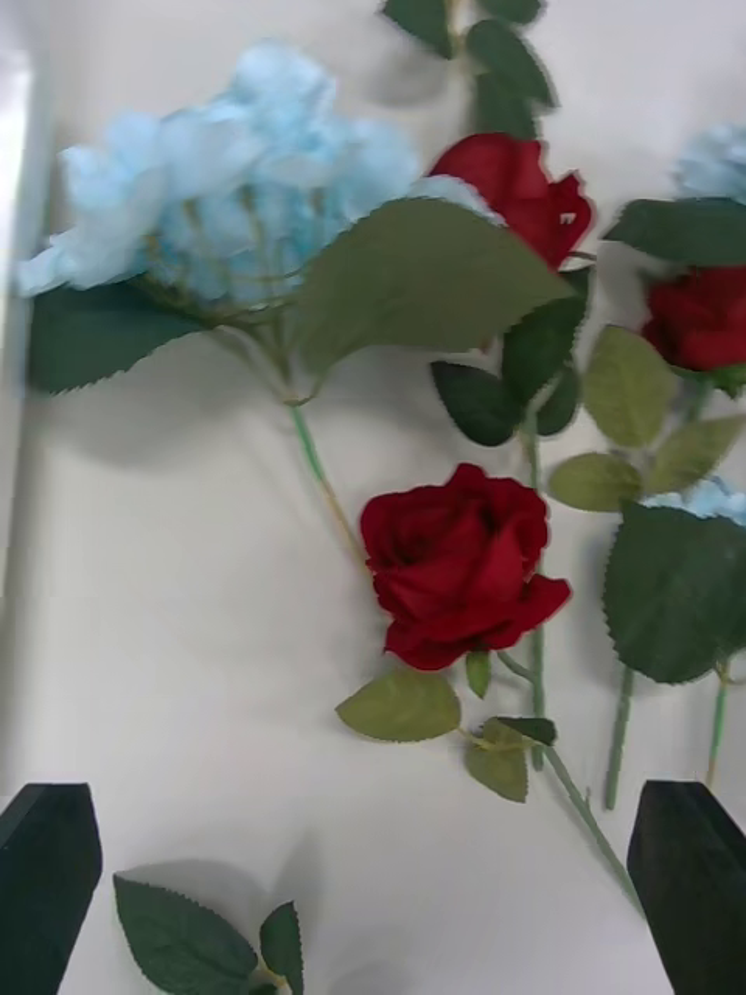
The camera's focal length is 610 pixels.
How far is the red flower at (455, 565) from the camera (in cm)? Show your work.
Real size ≈ 7.9 cm
Opposite edges: (375, 588), (547, 539)
Size in the image = √((547 - 375)² + (588 - 539)²) = 179 px
Distance = focal length · real size / size in the image = 610 · 7.9 / 179 = 26.9 cm
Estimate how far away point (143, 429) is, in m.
0.265
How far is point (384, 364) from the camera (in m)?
0.299
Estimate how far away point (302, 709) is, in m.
0.292
